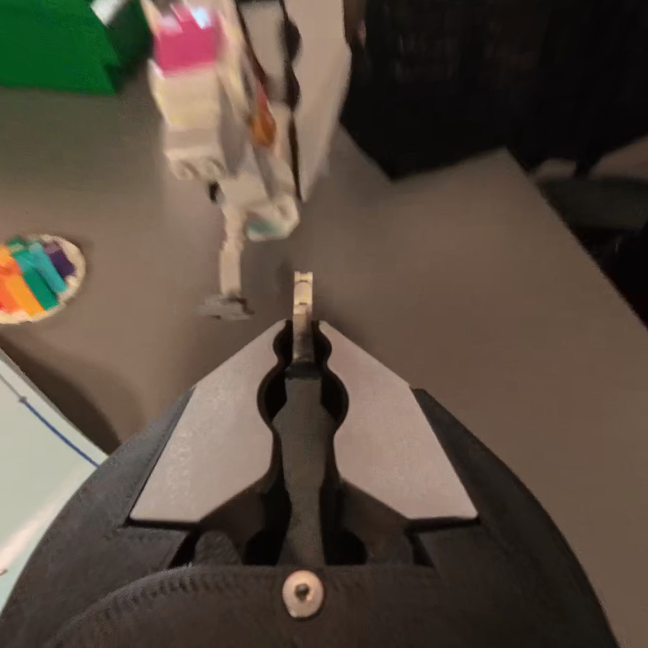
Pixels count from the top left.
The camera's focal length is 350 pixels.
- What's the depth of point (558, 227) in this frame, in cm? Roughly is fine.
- 25 cm.
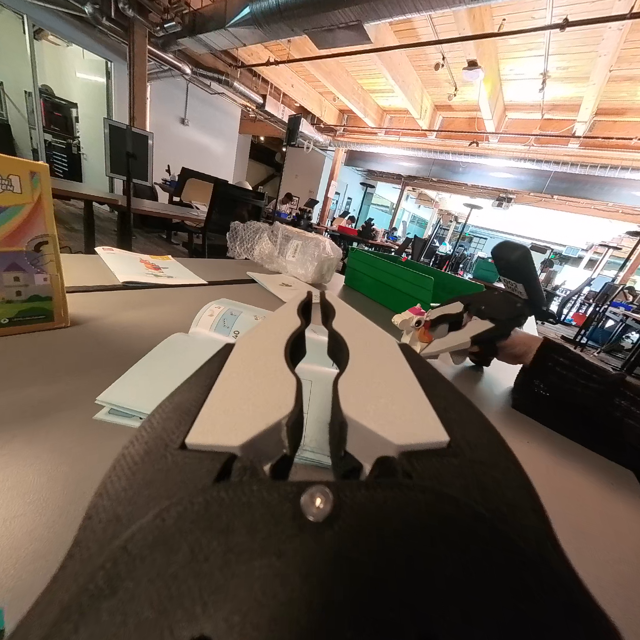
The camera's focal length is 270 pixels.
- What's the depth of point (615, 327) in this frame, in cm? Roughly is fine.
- 384 cm.
